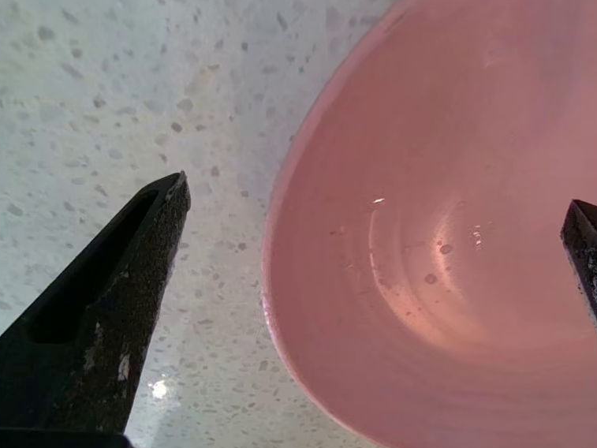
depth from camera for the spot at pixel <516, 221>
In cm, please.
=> 16
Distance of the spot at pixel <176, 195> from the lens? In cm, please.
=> 12
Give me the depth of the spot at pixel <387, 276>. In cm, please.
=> 17
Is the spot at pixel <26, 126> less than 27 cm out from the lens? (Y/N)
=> Y
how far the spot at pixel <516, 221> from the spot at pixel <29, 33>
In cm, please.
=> 15
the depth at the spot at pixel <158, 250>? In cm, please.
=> 11
